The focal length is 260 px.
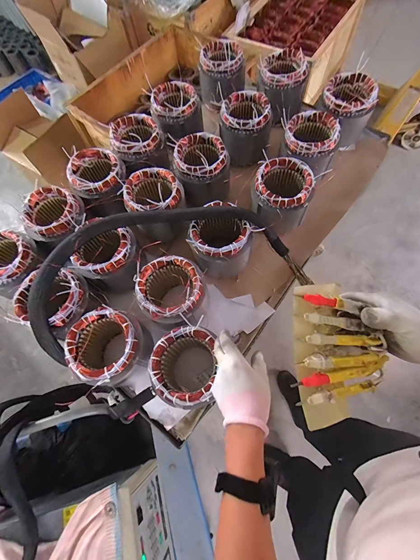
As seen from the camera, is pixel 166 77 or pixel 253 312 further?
pixel 166 77

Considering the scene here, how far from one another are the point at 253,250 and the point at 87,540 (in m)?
0.694

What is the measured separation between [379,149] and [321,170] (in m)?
0.274

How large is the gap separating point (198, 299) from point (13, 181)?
8.101 ft

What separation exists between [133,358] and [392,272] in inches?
70.76

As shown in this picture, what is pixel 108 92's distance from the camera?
1579 millimetres

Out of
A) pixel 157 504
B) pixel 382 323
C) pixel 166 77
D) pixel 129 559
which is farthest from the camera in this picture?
pixel 166 77

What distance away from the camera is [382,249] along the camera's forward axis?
1767 mm

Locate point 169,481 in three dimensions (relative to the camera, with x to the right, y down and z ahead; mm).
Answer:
(-180, 896, 1158)

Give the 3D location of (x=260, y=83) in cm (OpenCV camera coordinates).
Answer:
(16.8, -65.4, 86.7)

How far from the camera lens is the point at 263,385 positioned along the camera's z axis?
41.0 cm

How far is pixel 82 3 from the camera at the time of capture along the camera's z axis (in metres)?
1.841

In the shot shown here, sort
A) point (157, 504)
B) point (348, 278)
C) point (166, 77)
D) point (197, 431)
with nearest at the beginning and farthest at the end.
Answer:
point (157, 504) < point (197, 431) < point (348, 278) < point (166, 77)

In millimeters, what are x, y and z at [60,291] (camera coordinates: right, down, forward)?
(-317, 23, 552)

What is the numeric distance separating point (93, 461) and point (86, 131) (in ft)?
5.433

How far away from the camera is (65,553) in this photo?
457mm

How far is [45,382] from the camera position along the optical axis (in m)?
1.496

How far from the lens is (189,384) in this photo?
0.621 meters

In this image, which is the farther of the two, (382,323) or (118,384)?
(118,384)

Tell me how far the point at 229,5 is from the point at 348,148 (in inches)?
75.93

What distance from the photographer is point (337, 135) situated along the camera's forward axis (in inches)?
27.05

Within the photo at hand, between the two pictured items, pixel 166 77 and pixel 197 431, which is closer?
pixel 197 431

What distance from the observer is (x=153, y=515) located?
0.577 meters
